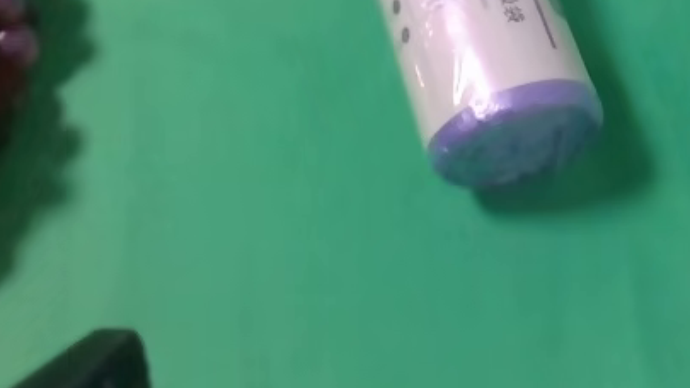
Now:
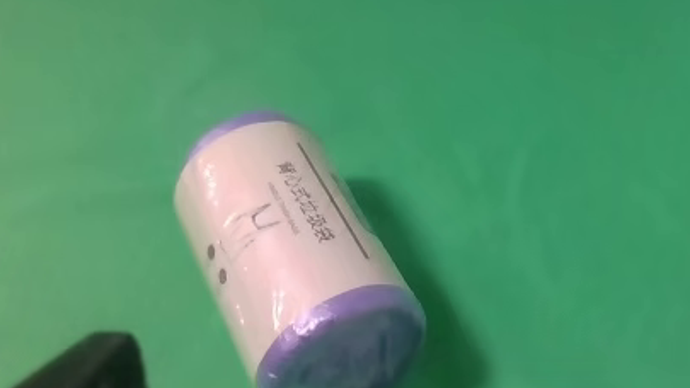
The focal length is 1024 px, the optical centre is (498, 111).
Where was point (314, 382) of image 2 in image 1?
[484, 159]
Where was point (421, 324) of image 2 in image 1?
[598, 119]
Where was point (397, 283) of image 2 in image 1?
[580, 77]
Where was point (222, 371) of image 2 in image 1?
[394, 117]
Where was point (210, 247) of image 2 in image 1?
[395, 1]
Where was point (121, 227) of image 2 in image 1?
out of view
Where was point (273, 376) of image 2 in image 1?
[446, 151]
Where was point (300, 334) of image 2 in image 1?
[478, 118]
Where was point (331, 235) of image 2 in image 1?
[520, 16]
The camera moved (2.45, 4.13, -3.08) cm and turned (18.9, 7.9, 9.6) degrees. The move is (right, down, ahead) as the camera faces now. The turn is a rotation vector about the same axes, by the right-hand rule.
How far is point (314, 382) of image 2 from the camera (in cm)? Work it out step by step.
In image 1: (484, 159)
Lens distortion: small
Corrected for the turn = (484, 159) rotated by (-18.9, -7.9, -9.6) degrees = (374, 532)
Parallax in y = 532 - 382 = 150 px
Pixels from centre = 532 - 111 = 421 px
Depth = (focal length * move down - pixels from centre * move ahead) / parallax = (1024 * 4.13 - 421 * (-3.08)) / 150 = (4229.12 - (-1296.68)) / 150 = 5525.8 / 150 = 36.8 cm
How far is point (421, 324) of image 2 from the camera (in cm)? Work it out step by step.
In image 1: (598, 119)
Lens distortion: small
Corrected for the turn = (598, 119) rotated by (-18.9, -7.9, -9.6) degrees = (487, 463)
Parallax in y = 463 - 324 = 139 px
Pixels from centre = 463 - 111 = 352 px
Depth = (focal length * move down - pixels from centre * move ahead) / parallax = (1024 * 4.13 - 352 * (-3.08)) / 139 = (4229.12 - (-1084.16)) / 139 = 5313.28 / 139 = 38.2 cm
